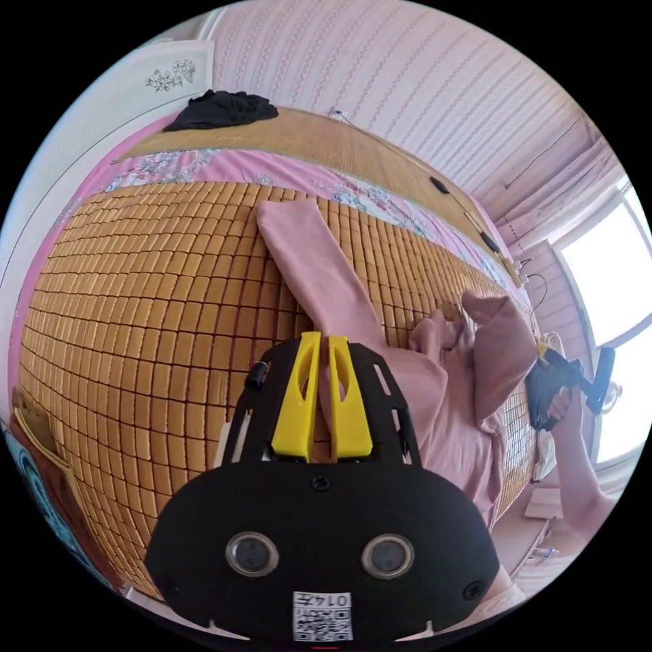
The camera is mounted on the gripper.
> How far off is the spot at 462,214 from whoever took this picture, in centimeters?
~71 cm.
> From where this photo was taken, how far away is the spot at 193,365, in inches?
~7 in.
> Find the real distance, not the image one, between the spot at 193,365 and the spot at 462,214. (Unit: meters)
~1.16 m.
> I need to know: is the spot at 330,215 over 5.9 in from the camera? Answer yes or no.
Yes.
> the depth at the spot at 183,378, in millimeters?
~168 mm.
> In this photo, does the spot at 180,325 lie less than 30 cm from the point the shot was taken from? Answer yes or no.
Yes.
